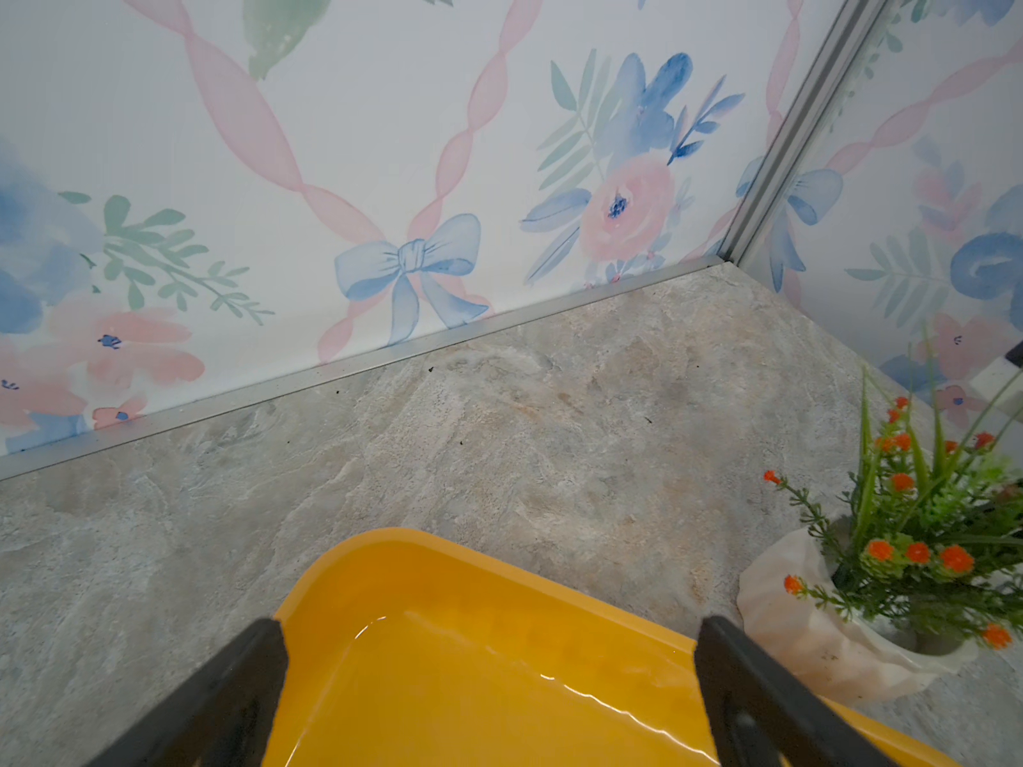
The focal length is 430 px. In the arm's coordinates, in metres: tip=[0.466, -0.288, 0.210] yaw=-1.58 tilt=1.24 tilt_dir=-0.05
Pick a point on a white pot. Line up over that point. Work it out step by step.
White pot: at (848, 664)
Where the gripper would land: (460, 751)
Gap right in the picture ≈ 0.201 m
Gap up in the picture ≈ 0.029 m
Picture right, in the arm's axes = (cos(yaw), sin(yaw)) = (cos(-1.58), sin(-1.58)) = (-0.009, -1.000)
Picture up, in the arm's axes = (-sin(yaw), cos(yaw)) = (1.000, -0.009)
Move = gap right × picture right + gap up × picture up = 0.201 × (-0.009, -1.000) + 0.029 × (1.000, -0.009) = (0.027, -0.201) m
New position = tip + move = (0.466, -0.288) + (0.027, -0.201) = (0.493, -0.489) m
Length of the move = √(0.027² + (-0.201)²) = 0.203 m
Lined up before the move (within 0.02 m)? 0.203 ≥ 0.02, so no
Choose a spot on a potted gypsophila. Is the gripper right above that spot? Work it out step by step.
Potted gypsophila: at (874, 600)
Where the gripper would land: (460, 751)
Gap right in the picture ≈ 0.198 m
Gap up in the picture ≈ 0.046 m
Picture right, in the arm's axes = (cos(yaw), sin(yaw)) = (cos(-1.58), sin(-1.58)) = (-0.009, -1.000)
Picture up, in the arm's axes = (-sin(yaw), cos(yaw)) = (1.000, -0.009)
Move = gap right × picture right + gap up × picture up = 0.198 × (-0.009, -1.000) + 0.046 × (1.000, -0.009) = (0.044, -0.198) m
New position = tip + move = (0.466, -0.288) + (0.044, -0.198) = (0.510, -0.486) m
Length of the move = √(0.044² + (-0.198)²) = 0.203 m
Lined up (within 0.02 m)? 0.203 ≥ 0.02, so no
